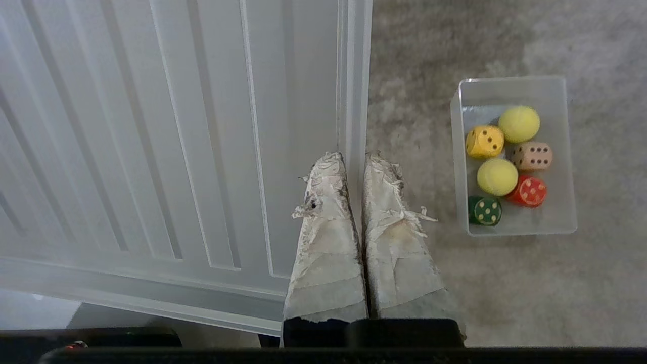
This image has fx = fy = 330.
The point at (576, 293) appears at a camera distance of 60.1cm.
The point at (574, 256) appears at a camera distance of 60.5cm.
The photo places the point at (554, 58) at a depth of 62.4cm.
The straight-line distance between the point at (554, 58) and the point at (457, 53) is 18.6cm.
The distance between the lens and the point at (563, 53) is 62.4cm.
By my estimate, the point at (457, 53) is 63.5cm from the camera.
The photo places the point at (443, 212) at a depth of 61.9cm.
